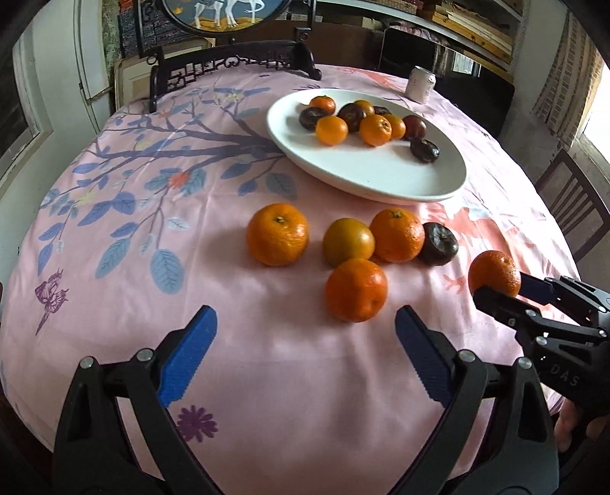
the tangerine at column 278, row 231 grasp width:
42 millimeters
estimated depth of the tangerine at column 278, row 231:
151 millimeters
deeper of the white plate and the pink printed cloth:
The white plate
